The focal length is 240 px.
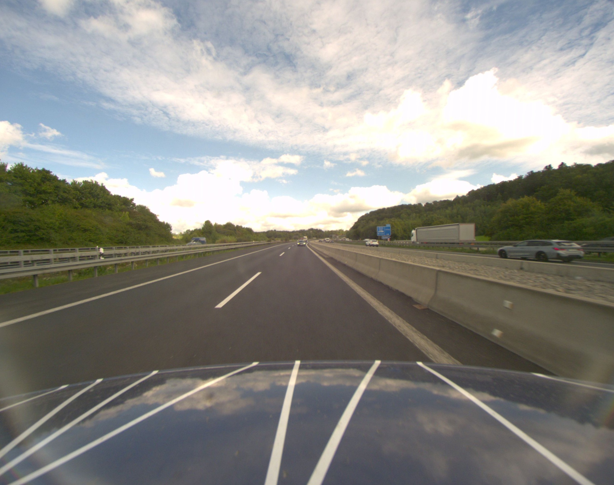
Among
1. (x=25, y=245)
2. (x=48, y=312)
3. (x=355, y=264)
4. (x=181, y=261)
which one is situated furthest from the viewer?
(x=25, y=245)

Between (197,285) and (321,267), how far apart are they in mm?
7280

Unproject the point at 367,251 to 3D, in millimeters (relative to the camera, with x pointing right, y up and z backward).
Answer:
(4201, -646, -16956)

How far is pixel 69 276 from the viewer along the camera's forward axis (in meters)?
10.2

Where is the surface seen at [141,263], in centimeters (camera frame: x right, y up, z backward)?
(-1246, -155, -1730)

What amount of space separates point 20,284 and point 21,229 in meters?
26.0

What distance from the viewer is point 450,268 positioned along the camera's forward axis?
740cm

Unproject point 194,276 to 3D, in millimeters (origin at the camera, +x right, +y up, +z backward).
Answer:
(-5372, -1618, -11021)

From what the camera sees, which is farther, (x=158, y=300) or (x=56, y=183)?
(x=56, y=183)

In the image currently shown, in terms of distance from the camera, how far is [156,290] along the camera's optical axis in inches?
318

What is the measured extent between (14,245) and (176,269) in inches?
1046

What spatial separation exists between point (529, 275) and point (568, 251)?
13623mm

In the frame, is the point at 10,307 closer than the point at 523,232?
Yes

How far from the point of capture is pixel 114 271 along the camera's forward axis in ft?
42.3

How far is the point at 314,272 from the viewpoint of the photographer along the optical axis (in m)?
11.7

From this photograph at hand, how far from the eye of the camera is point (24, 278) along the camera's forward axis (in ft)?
26.6

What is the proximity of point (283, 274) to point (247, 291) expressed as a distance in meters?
3.63

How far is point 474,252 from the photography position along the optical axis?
2800 cm

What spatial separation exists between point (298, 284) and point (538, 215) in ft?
172

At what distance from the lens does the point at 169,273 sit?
12186mm

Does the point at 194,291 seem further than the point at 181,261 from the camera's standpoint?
No

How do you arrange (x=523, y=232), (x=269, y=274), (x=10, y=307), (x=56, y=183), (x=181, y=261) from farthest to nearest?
1. (x=523, y=232)
2. (x=56, y=183)
3. (x=181, y=261)
4. (x=269, y=274)
5. (x=10, y=307)

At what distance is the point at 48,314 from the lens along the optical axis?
5512 mm
